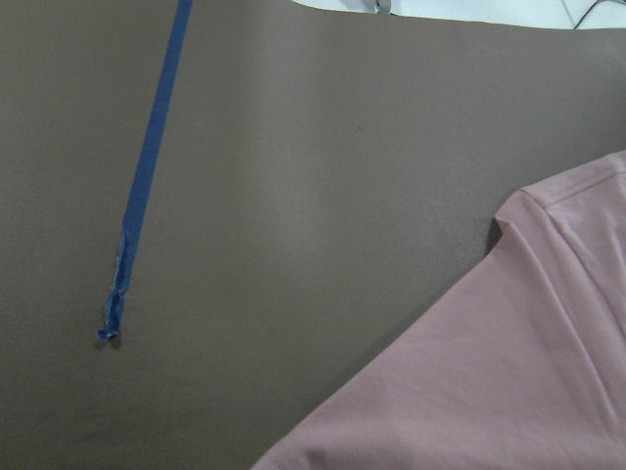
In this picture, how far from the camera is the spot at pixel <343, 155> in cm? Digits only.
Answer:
26.8
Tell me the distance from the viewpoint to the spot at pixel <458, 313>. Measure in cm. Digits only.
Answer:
22.2
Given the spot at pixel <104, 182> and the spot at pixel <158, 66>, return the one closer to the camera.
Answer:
spot at pixel <104, 182>
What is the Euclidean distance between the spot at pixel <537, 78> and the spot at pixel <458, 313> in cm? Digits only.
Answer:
19.5
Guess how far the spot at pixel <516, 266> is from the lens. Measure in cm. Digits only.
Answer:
23.8
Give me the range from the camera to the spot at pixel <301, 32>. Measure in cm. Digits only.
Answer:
32.1
